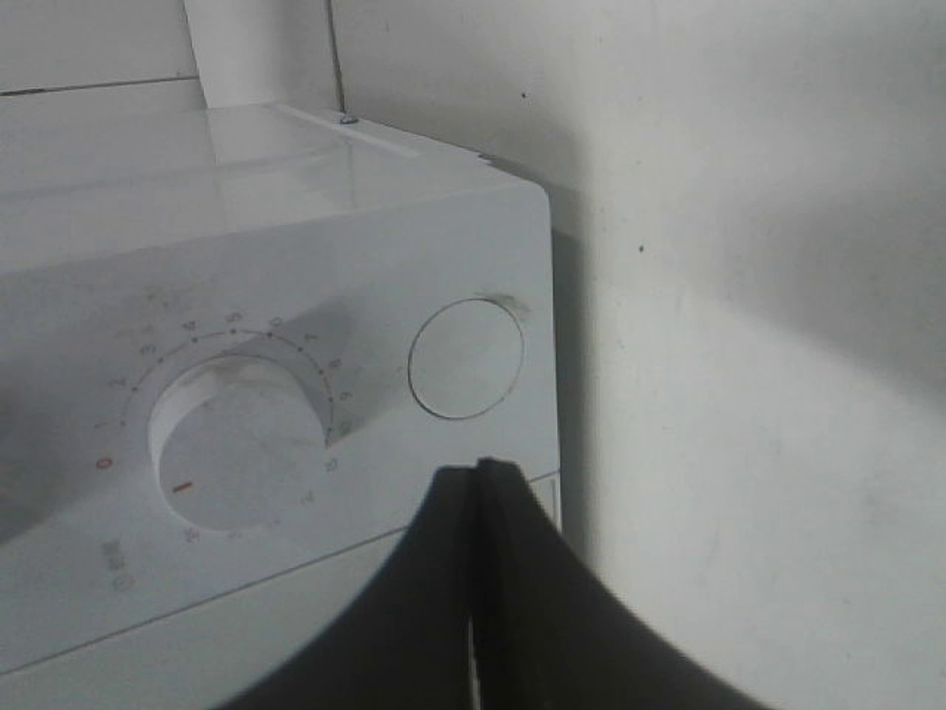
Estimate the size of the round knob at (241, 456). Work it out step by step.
Physical size ≈ 3.9 cm
Edges: (196, 367), (272, 517)
Size in the image = √((272 - 196)² + (517 - 367)²) = 168 px
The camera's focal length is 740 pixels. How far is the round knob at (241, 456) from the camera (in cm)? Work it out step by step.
Distance from the camera = focal length × physical size / size in the image = 740 × 3.9 / 168 = 17.2 cm
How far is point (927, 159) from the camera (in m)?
0.123
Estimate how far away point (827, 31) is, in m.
0.135
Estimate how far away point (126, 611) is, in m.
0.182
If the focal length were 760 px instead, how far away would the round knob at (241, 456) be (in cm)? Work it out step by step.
Distance from the camera = focal length × physical size / size in the image = 760 × 3.9 / 168 = 17.6 cm
